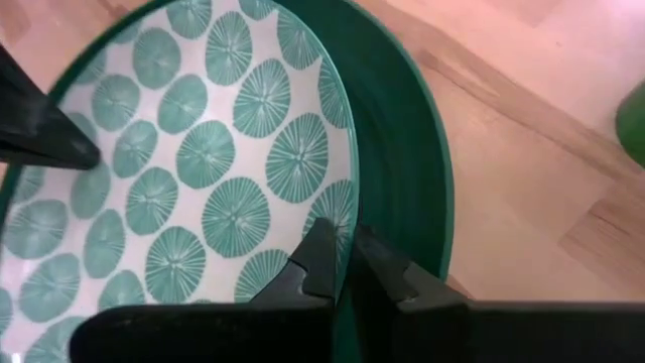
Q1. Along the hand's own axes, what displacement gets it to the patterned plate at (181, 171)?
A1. Estimate: 3.2 inches left, 0.0 inches up and 2.4 inches forward.

